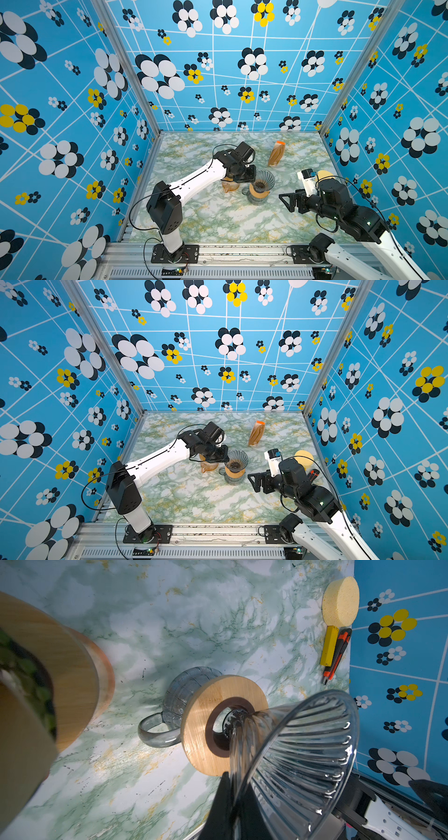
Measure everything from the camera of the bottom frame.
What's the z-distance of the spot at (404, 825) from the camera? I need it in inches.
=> That's 11.9 in.
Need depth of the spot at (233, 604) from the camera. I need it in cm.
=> Maybe 25.3 cm.
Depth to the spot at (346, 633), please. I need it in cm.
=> Estimated at 41.7 cm.
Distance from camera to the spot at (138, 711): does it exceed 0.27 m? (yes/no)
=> No.
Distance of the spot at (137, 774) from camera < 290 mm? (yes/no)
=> Yes.
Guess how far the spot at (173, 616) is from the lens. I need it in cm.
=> Its depth is about 21.2 cm.
